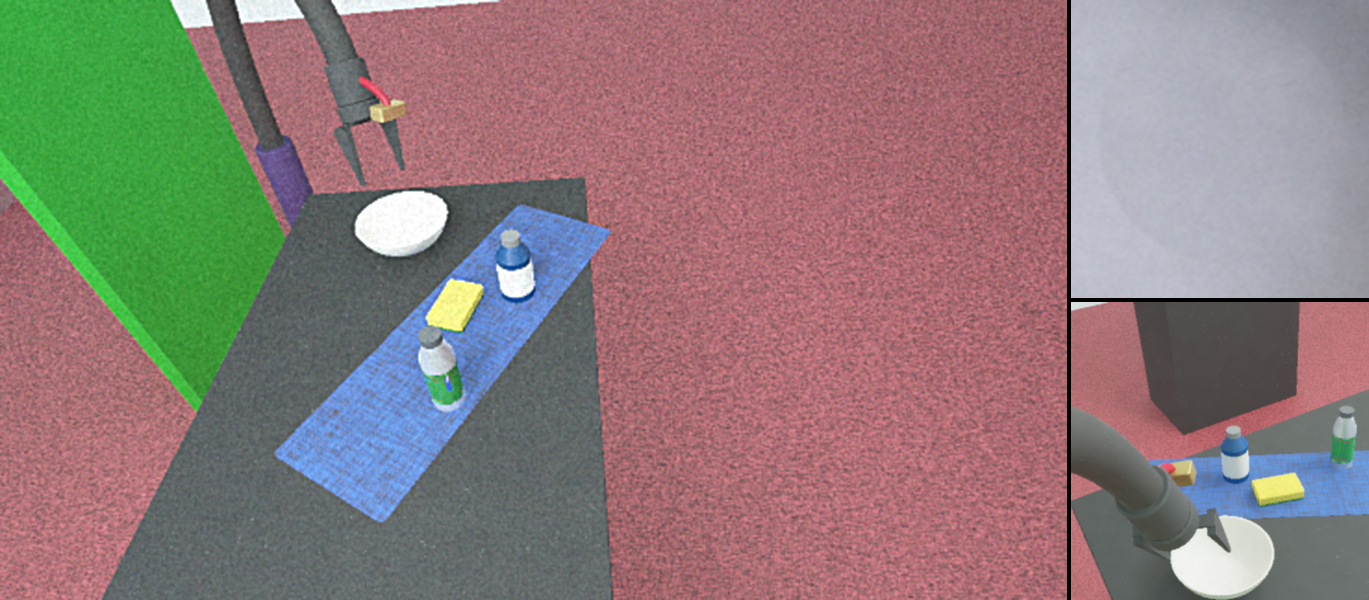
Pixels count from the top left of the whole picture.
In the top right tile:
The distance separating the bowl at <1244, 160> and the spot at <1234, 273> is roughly 3 cm.
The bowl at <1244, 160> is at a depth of 23 cm.
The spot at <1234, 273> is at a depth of 23 cm.
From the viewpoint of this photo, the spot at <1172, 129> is 23 cm away.
